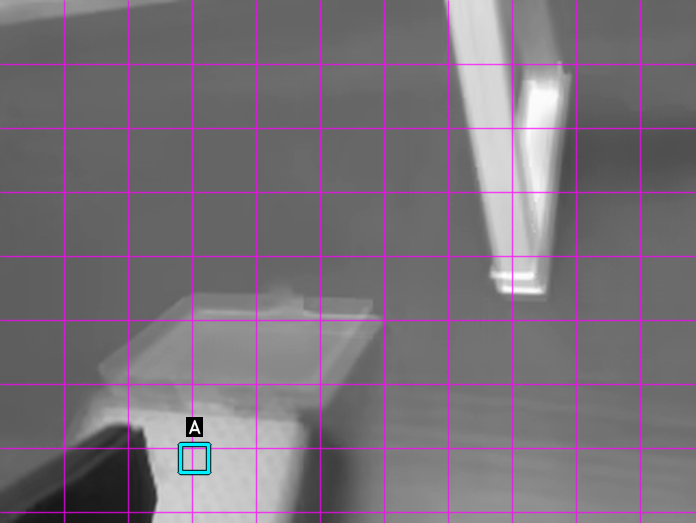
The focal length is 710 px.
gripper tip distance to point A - 264 millimetres
